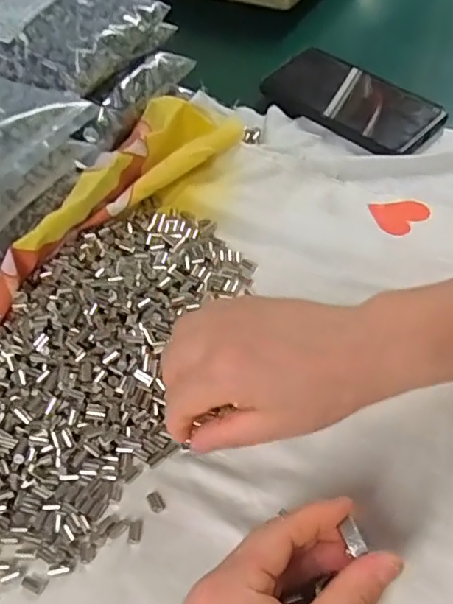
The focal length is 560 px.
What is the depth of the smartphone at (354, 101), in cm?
50.3
